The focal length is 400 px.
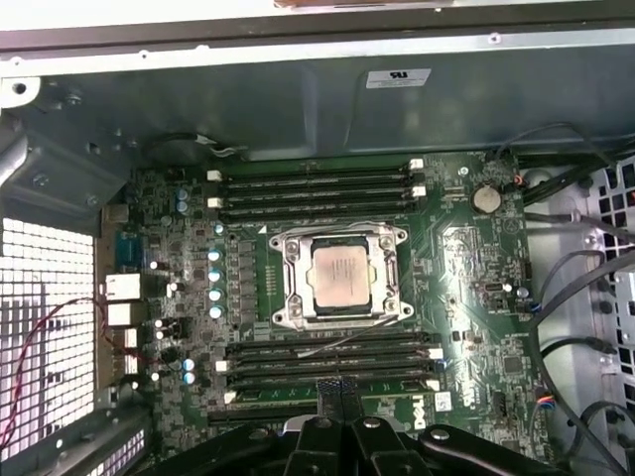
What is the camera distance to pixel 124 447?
9.43 inches

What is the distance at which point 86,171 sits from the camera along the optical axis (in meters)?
0.21

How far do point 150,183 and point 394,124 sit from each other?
18.5cm

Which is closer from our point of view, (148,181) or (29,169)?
(29,169)

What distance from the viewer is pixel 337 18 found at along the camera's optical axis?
0.15 m

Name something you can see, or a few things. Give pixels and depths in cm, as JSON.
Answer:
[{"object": "cpu", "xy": [337, 277], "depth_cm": 28.4}]

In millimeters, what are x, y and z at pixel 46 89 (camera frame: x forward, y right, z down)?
(158, -109, -62)

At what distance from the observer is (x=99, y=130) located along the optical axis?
216mm

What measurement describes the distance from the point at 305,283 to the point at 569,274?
0.678ft

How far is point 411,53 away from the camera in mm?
152

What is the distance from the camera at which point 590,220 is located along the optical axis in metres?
0.30

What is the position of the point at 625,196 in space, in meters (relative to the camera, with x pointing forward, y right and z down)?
(0.279, 0.222, -0.032)

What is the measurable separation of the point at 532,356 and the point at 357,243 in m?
0.15

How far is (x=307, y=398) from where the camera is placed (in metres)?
0.28

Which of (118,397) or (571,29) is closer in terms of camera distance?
(571,29)

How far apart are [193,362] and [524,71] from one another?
266 millimetres

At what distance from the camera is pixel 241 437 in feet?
0.35

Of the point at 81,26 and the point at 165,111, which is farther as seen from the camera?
the point at 165,111
